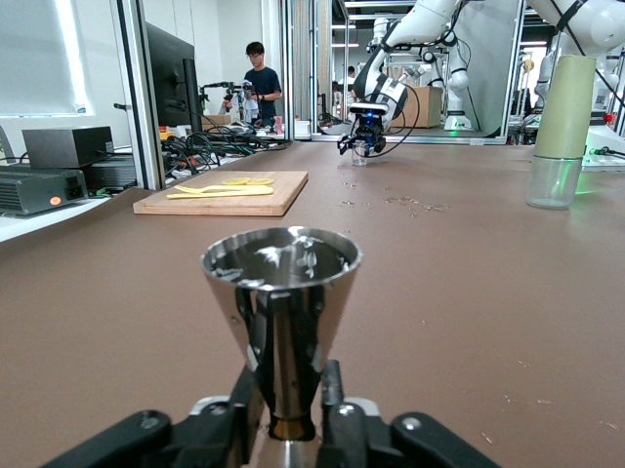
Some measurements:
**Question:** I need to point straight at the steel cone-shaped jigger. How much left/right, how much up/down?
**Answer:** 0.5 centimetres right; 5.5 centimetres up

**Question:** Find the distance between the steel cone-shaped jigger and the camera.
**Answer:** ~9.7 centimetres

